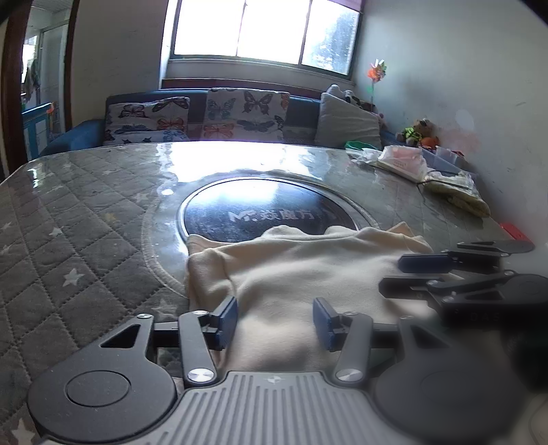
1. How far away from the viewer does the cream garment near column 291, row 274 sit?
8.2 in
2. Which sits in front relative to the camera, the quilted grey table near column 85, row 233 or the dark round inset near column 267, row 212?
the quilted grey table
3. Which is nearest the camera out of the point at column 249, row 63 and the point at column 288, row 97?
the point at column 288, row 97
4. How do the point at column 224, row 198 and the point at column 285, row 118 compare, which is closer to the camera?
the point at column 224, row 198
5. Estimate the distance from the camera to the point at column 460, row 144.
58.7 in
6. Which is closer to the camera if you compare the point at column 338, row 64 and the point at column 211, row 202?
the point at column 211, row 202
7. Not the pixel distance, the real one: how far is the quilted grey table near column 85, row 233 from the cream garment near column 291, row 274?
9.6 in
